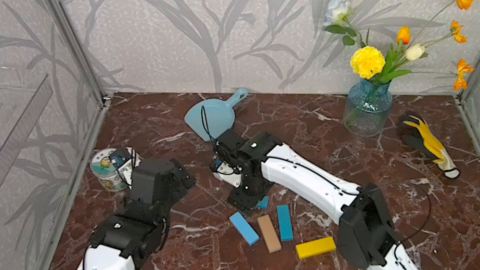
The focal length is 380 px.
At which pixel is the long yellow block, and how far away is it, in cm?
(305, 249), 91.1 cm
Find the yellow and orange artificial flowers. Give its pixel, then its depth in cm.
(377, 55), 88.7 cm
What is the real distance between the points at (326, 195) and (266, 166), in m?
0.126
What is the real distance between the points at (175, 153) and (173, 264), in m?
0.324
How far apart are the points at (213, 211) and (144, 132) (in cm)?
34.7
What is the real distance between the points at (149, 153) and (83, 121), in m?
0.274
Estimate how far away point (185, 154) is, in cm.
109.6
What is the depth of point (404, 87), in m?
1.260
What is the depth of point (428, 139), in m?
1.067
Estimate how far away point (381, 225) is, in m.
0.650
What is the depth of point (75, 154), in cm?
114.8
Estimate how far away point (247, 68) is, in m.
1.196
